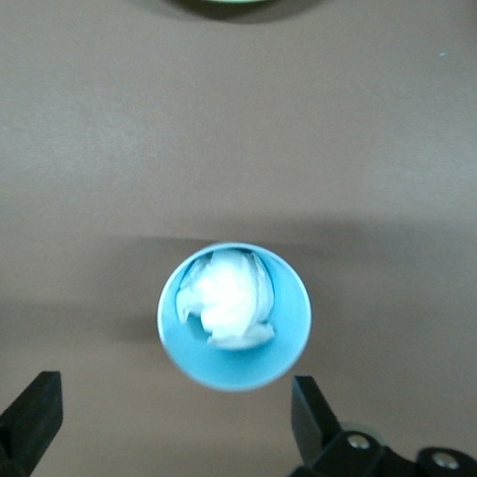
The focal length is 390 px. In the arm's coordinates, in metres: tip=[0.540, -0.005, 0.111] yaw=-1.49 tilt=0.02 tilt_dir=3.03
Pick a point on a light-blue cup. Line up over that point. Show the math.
Light-blue cup: at (220, 369)
Where the gripper would land: (183, 351)
Offset right in the picture ≈ 0.020 m
Offset up in the picture ≈ -0.012 m
Picture right, in the arm's axes = (cos(yaw), sin(yaw)) = (cos(-1.49), sin(-1.49)) = (0.081, -0.997)
Picture up, in the arm's axes = (-sin(yaw), cos(yaw)) = (0.997, 0.081)
Move = offset right × picture right + offset up × picture up = 0.020 × (0.081, -0.997) + (-0.012) × (0.997, 0.081) = (-0.010, -0.021) m
Goal = tip + move = (0.540, -0.005) + (-0.010, -0.021) = (0.530, -0.026) m
Length of the move = √((-0.010)² + (-0.021)²) = 0.023 m
Lined up before moving (within 0.02 m)? 0.023 ≥ 0.02, so no
